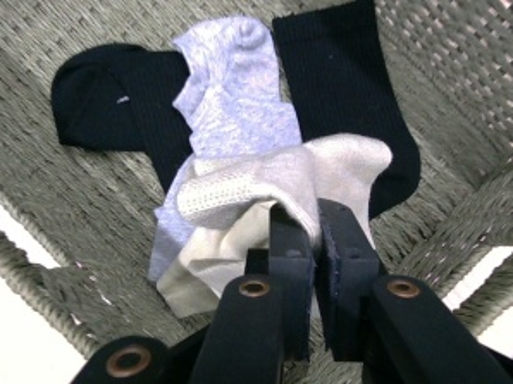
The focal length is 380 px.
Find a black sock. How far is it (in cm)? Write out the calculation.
Pixel: (119, 81)
Endpoints: (59, 71), (189, 129)
Apparent size = sqrt((189 - 59)^2 + (129 - 71)^2) = 142 px
Actual size: about 9.6 cm
Distance from the camera = focal length * actual size / apparent size = 380 * 9.6 / 142 = 25.7 cm
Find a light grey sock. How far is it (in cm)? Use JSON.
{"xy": [243, 124], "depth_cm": 24.7}
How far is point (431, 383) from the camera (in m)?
0.05
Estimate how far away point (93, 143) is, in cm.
24.7
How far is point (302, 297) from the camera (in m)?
0.08
